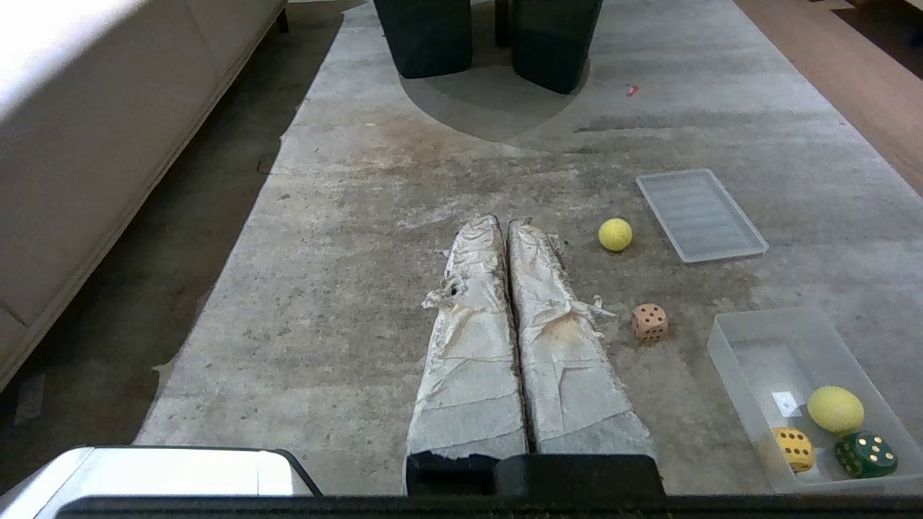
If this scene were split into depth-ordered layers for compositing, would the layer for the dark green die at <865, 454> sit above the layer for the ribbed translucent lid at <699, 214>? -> Yes
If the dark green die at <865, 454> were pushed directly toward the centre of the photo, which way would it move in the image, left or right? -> Left
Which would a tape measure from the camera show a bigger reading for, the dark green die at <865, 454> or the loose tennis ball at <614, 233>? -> The loose tennis ball
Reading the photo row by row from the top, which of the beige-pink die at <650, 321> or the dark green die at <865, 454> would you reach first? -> The beige-pink die
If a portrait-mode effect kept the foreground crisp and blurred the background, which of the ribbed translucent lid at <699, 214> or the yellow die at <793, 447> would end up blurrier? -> The ribbed translucent lid
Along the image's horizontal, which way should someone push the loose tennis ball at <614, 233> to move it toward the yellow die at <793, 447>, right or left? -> Right
